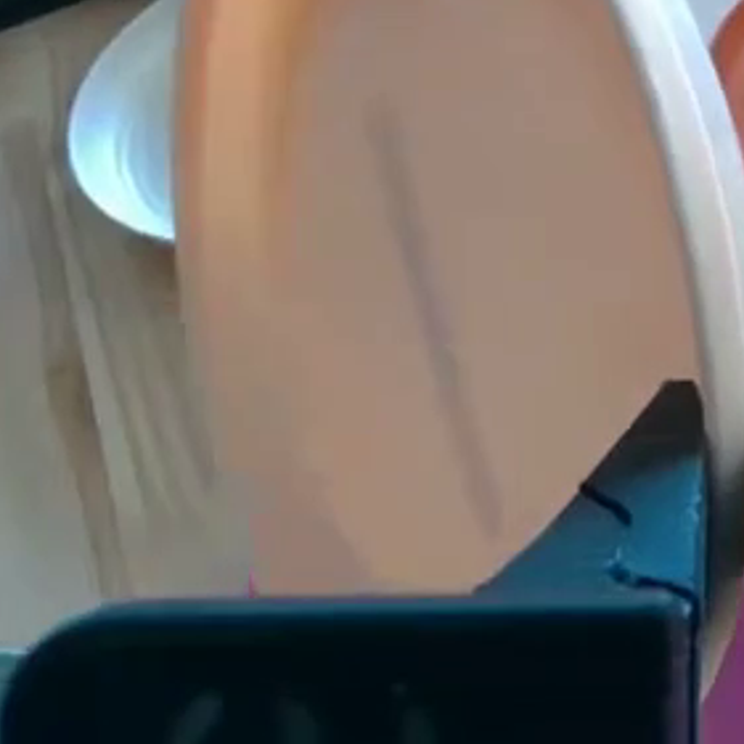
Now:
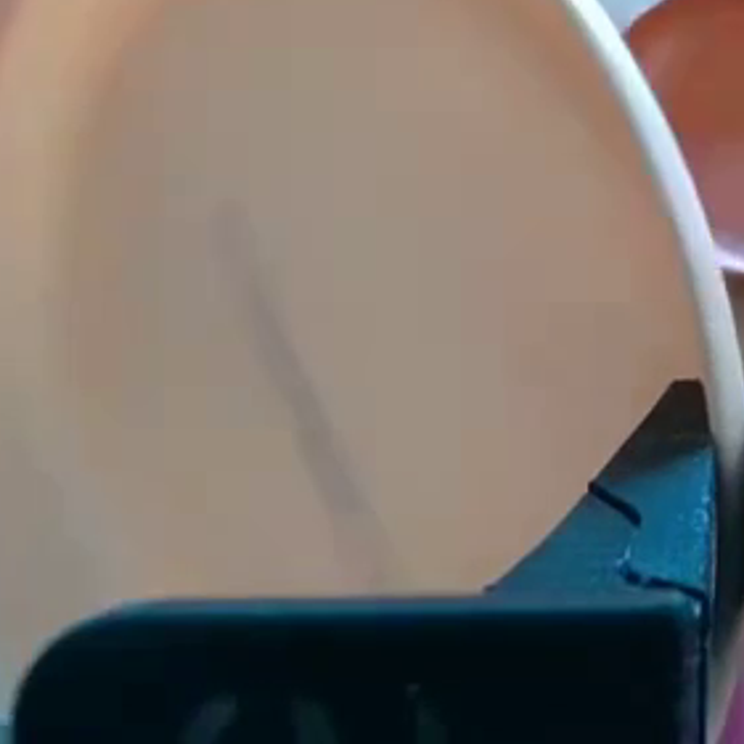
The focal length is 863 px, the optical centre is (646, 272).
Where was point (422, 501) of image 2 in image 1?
hidden
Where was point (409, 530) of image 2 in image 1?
hidden
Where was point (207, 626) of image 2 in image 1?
on the gripper
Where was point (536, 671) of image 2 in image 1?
on the gripper
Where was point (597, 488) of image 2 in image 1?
on the gripper
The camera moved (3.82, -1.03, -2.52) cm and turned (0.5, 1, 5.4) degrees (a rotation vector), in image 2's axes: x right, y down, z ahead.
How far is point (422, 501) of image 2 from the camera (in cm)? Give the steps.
Same point in image 1: hidden, so can't triangulate
Depth ≈ 14.6 cm
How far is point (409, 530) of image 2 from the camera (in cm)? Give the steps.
Same point in image 1: hidden, so can't triangulate
Depth ≈ 14.8 cm
